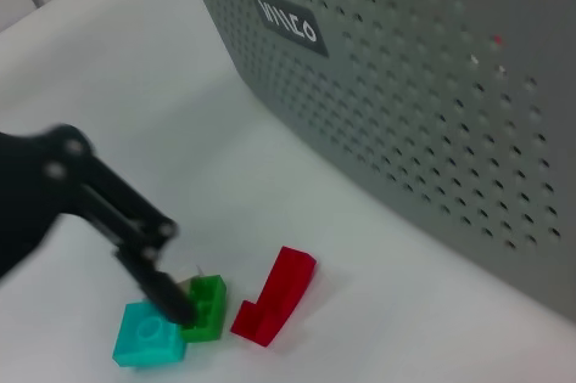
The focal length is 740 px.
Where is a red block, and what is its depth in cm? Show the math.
Position in the image: (258, 322)
Edges: (246, 339), (304, 253)
Apparent size = sqrt((304 - 246)^2 + (339 - 253)^2) = 104 px
True size: about 4.8 cm
Distance from the camera = focal length * true size / apparent size = 740 * 4.8 / 104 = 34.2 cm
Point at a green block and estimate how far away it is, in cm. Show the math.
Position in the image: (206, 291)
Edges: (199, 340), (212, 276)
Apparent size = sqrt((212 - 199)^2 + (340 - 276)^2) = 65 px
True size: about 3.2 cm
Distance from the camera = focal length * true size / apparent size = 740 * 3.2 / 65 = 36.4 cm
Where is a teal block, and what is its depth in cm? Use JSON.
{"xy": [150, 341], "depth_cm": 33.8}
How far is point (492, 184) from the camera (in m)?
0.24
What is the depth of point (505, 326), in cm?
28.6
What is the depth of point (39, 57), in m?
0.63
